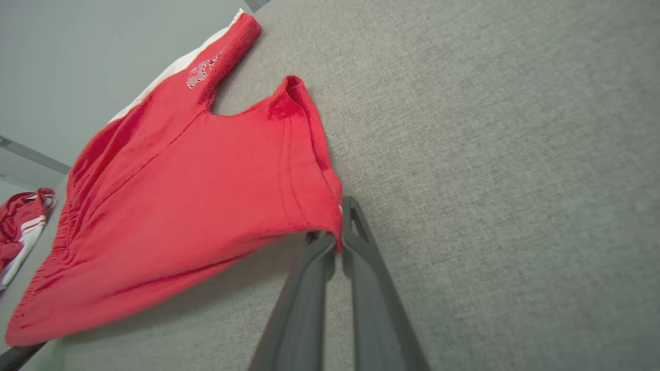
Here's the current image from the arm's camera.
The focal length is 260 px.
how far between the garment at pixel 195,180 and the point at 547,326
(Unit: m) 0.204 m
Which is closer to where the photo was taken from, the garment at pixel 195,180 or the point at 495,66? The point at 495,66
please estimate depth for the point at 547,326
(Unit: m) 0.083 m
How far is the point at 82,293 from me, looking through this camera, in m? 0.185 m
